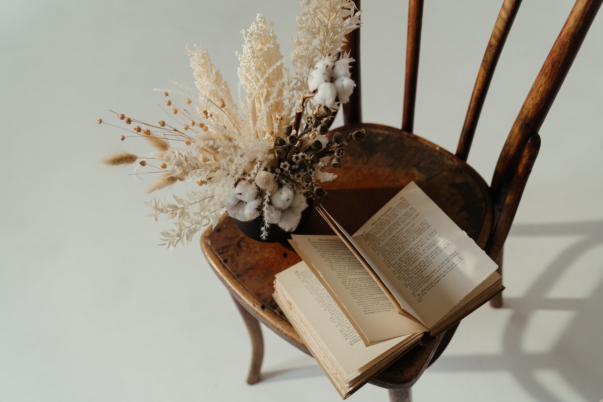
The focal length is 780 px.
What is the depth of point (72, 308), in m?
1.692
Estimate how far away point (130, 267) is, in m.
1.737
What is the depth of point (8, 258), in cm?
179.3
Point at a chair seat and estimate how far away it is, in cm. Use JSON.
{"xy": [350, 210], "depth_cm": 119.7}
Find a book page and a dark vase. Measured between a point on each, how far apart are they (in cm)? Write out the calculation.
Book page: at (424, 253), depth ≈ 108.1 cm
Dark vase: at (274, 227), depth ≈ 110.0 cm
Gap in the image plane ≈ 21.2 cm
Depth gap = 110.0 − 108.1 = 1.9 cm
Straight-line distance = √(gap in the image plane² + depth gap²) = √(21.2² + 1.9²) = 21.3 cm
